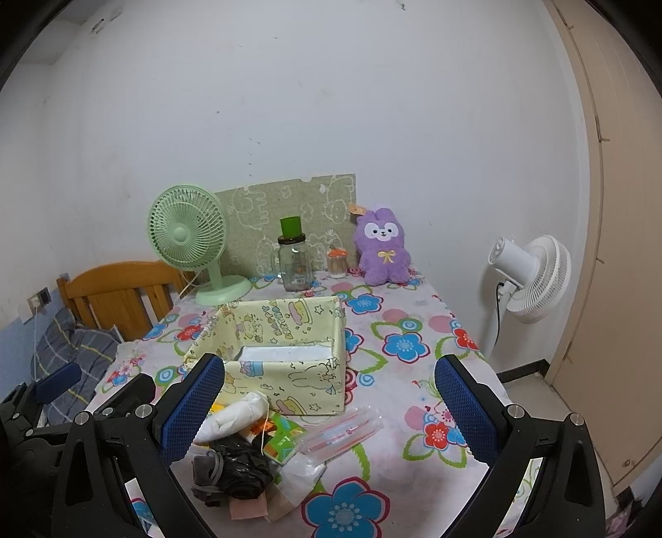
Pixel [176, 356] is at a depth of 16.9 inches.
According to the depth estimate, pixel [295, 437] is 9.6 inches from the camera.
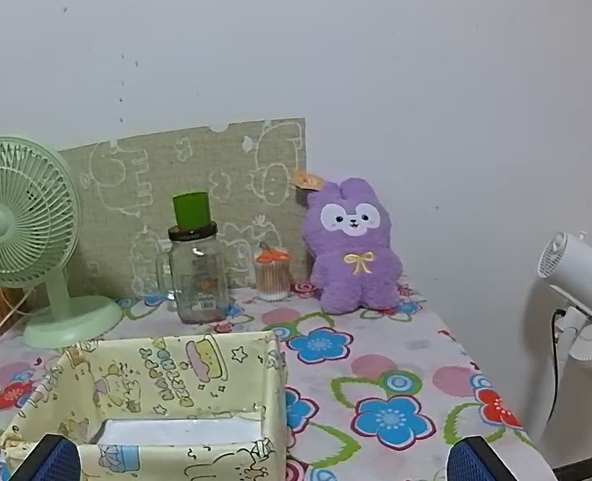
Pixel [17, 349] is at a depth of 22.9 inches.
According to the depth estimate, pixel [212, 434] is 14.7 inches from the camera.
